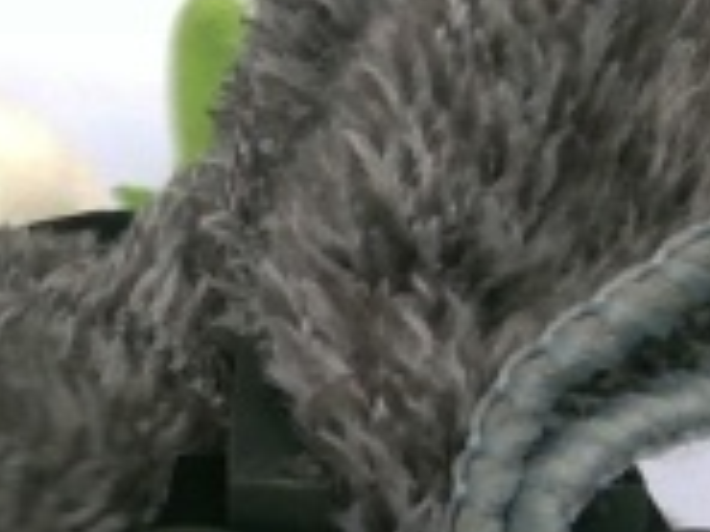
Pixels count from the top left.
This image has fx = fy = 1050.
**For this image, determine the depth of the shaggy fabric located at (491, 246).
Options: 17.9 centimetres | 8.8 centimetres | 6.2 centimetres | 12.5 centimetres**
8.8 centimetres

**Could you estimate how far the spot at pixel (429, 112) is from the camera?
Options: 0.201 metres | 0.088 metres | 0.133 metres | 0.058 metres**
0.088 metres

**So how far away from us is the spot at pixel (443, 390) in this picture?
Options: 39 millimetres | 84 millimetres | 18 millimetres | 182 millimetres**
84 millimetres

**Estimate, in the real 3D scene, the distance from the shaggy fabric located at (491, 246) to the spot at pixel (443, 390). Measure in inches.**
0.5 inches

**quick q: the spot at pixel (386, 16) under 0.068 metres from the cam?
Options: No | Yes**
No

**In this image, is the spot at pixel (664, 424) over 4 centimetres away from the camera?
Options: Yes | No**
Yes

